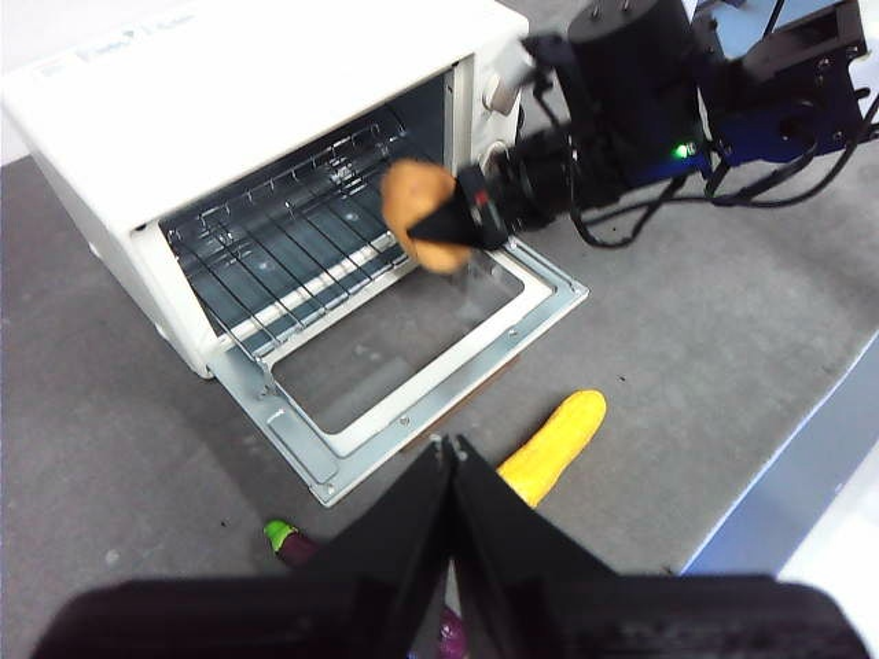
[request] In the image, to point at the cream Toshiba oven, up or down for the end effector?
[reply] Go up.
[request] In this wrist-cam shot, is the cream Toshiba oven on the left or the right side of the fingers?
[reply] The cream Toshiba oven? left.
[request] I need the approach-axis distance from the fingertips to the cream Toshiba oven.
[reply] About 322 millimetres.
